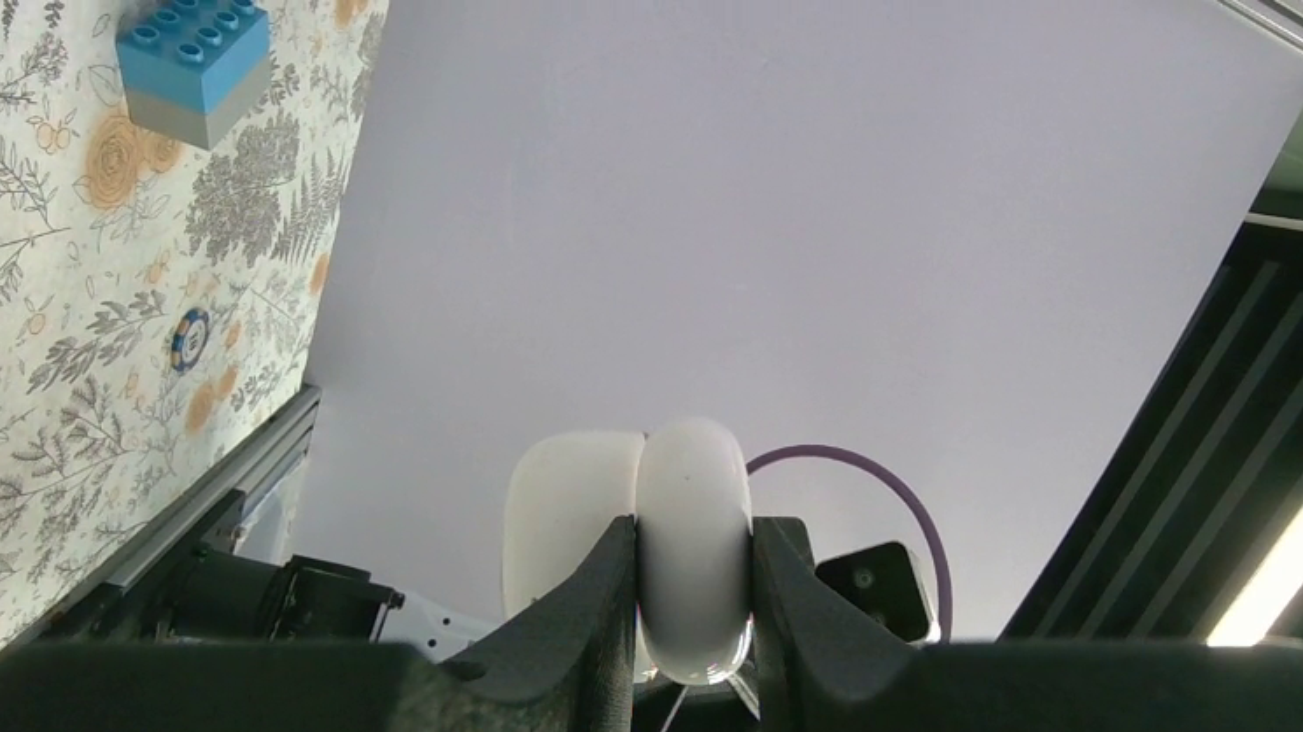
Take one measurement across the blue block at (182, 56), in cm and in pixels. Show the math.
Physical size ~ 5.9 cm
Edges: (119, 56), (265, 56)
Size in pixels = 265 - 119 = 146 px
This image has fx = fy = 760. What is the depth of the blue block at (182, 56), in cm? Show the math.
Distance from the camera = focal length * physical size / size in pixels = 760 * 5.9 / 146 = 30.7 cm
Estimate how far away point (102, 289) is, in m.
0.344
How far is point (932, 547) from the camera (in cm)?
99.5
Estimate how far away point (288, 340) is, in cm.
64.4
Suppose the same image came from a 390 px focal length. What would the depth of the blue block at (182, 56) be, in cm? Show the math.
Distance from the camera = focal length * physical size / size in pixels = 390 * 5.9 / 146 = 15.8 cm
